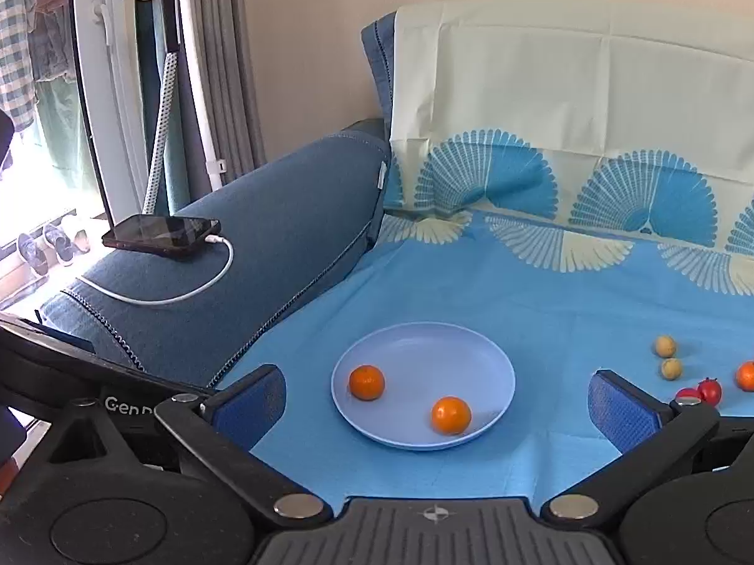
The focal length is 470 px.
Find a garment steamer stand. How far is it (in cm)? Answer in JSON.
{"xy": [188, 50], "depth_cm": 78.0}
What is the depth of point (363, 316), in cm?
61.1
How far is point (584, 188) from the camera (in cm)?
76.6
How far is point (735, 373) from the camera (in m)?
0.477
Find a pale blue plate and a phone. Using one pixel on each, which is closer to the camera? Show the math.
Pale blue plate: at (424, 349), depth ≈ 54.7 cm
Phone: at (160, 234), depth ≈ 47.3 cm
Compare the depths: 47.3 < 54.7
Closer: phone
